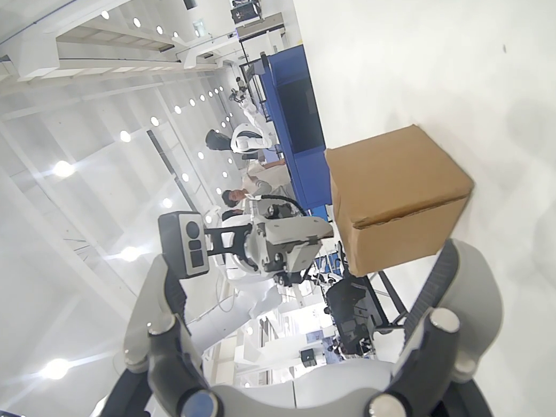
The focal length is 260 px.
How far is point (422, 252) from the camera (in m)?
0.207
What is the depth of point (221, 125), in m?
7.027
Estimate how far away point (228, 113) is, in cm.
699.2
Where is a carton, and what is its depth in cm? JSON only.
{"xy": [393, 193], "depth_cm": 17.0}
